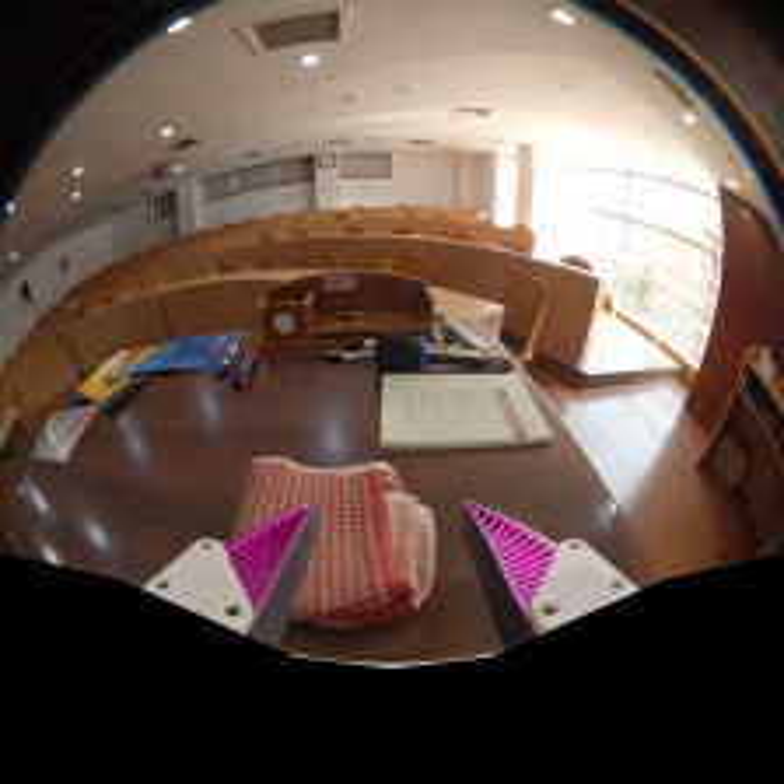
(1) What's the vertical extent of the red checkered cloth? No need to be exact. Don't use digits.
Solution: eighty millimetres
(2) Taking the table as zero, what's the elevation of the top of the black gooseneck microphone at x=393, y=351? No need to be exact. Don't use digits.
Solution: fifty-nine millimetres
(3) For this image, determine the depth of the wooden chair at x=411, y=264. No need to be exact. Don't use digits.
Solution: two thousand four hundred eight millimetres
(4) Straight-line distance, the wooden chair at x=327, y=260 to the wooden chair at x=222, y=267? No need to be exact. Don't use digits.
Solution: one thousand four hundred one millimetres
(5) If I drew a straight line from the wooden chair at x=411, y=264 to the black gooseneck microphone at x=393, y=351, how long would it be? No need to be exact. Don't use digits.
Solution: two thousand one hundred three millimetres
